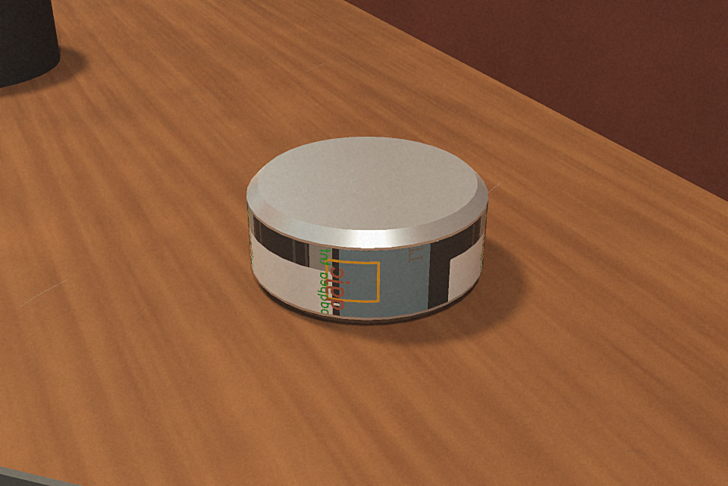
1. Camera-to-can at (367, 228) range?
11.1 inches.
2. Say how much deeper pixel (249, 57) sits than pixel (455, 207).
10.0 inches.
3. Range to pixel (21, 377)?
10.7 inches.
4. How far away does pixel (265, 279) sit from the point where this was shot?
12.1 inches.
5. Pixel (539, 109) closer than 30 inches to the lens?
Yes.
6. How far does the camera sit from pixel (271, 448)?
9.7 inches.
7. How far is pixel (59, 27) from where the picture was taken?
23.9 inches.
